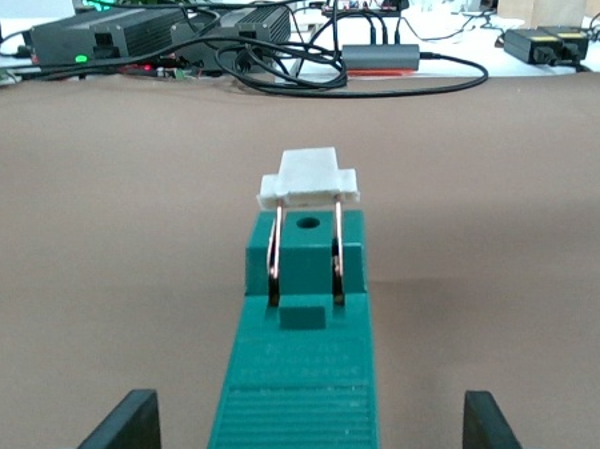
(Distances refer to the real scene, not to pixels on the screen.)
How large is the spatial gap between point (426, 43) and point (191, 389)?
2.419 feet

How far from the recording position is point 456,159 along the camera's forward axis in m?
0.360

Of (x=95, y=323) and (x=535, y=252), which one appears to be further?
(x=535, y=252)

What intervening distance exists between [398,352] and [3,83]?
60.3 cm

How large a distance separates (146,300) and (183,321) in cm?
2.5

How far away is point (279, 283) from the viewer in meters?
0.177

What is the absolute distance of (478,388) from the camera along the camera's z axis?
0.570 feet

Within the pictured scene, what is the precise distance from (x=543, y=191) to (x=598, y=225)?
0.047 meters

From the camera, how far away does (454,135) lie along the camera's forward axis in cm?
40.3

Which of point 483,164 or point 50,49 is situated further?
point 50,49

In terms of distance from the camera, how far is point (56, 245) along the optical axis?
11.28 inches

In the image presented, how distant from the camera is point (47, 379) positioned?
19.7cm

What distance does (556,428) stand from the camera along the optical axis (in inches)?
6.13

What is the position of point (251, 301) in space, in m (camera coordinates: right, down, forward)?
(-0.016, 0.026, 0.177)

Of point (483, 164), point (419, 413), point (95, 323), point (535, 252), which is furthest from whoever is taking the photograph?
point (483, 164)

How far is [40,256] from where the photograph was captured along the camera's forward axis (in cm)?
27.8

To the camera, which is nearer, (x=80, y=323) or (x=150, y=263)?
(x=80, y=323)

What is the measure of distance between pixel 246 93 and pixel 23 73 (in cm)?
27.8

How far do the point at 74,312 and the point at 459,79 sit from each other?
0.472m

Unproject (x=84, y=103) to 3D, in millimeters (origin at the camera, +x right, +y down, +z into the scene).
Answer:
(-213, -121, 539)

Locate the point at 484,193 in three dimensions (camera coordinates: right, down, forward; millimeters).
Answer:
(113, -19, 307)

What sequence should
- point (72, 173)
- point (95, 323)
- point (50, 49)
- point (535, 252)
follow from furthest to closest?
point (50, 49) → point (72, 173) → point (535, 252) → point (95, 323)

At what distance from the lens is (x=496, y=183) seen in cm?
31.9
